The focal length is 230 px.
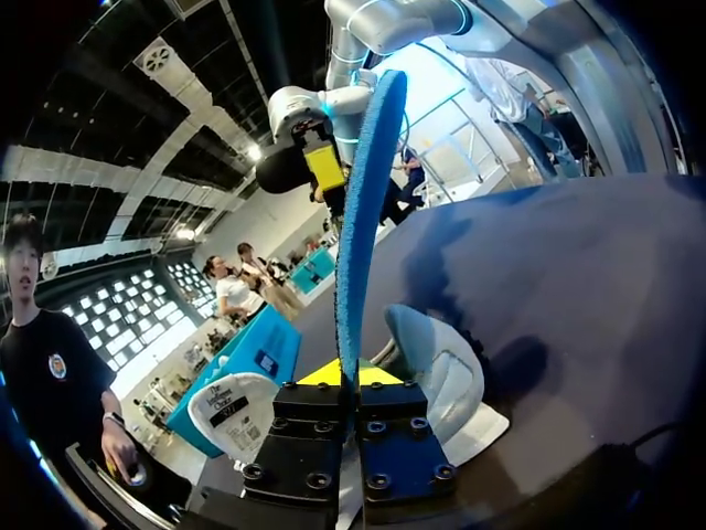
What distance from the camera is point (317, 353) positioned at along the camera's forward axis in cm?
49.3

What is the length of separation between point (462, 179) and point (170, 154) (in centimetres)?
639.6

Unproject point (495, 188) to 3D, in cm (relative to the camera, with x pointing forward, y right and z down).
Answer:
(248.6, 188.4, -106.9)

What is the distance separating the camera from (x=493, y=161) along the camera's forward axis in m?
2.614

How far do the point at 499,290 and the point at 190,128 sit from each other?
6.390 meters

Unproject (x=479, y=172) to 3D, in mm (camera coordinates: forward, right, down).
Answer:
(2778, 1837, -1399)

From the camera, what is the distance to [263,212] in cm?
704.4

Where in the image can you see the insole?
[355,220]

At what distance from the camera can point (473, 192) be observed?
8.438ft

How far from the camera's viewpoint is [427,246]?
54.1 cm

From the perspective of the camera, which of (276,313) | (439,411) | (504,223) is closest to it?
(439,411)

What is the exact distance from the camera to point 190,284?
7177mm

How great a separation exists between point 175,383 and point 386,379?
7.800 metres

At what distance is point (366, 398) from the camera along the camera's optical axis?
75 millimetres

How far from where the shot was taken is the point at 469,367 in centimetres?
12.3

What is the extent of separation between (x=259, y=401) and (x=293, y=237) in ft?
22.569

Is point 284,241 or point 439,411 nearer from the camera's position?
point 439,411

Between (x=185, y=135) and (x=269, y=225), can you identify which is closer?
(x=185, y=135)
